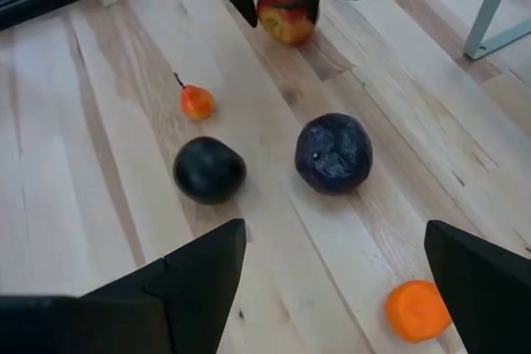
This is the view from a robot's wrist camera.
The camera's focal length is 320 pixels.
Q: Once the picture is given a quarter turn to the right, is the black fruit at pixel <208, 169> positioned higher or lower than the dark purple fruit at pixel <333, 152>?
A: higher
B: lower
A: A: higher
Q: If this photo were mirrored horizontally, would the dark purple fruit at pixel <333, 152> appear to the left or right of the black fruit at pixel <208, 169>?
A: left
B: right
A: A: left
